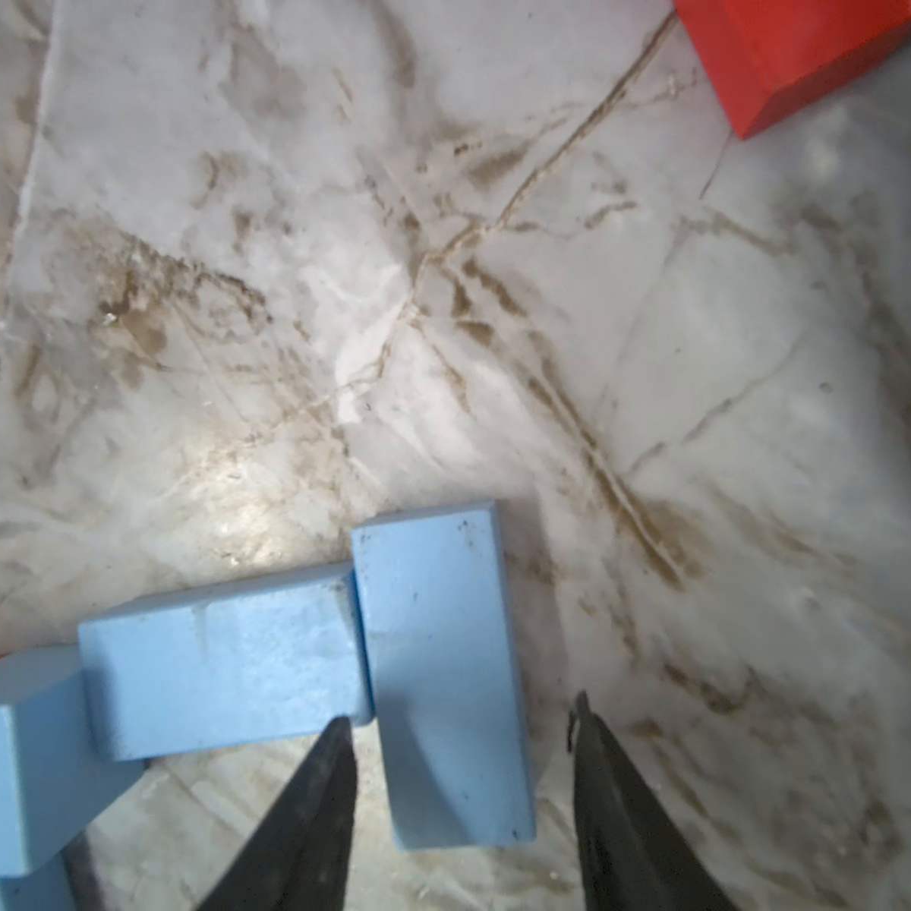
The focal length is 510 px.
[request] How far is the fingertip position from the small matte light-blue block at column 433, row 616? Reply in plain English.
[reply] The small matte light-blue block at column 433, row 616 is located 2.3 centimetres from the end effector's fingertips.
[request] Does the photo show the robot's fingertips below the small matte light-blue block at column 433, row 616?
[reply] Yes.
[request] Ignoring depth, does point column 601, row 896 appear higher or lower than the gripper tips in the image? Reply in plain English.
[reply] Point column 601, row 896 is lower in the image.
